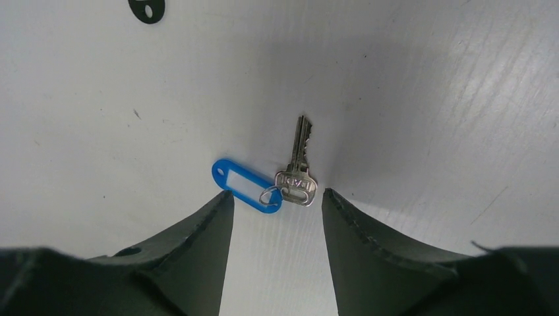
Question: Check whether the blue tag at pixel <240, 184> lies right of the TCP. Yes or no?
Answer: no

Question: how far do the fingers have to go forward to get to the blue tag at pixel <240, 184>
[centimeters]
Answer: That'd be 1.9 cm.

Question: how much further does the gripper need to advance to be level with the silver key at pixel <298, 172>
[centimeters]
Answer: Approximately 1.4 cm.

Question: Does aligning the hand with the silver key at pixel <298, 172> involve moving right? Yes or no?
Answer: yes

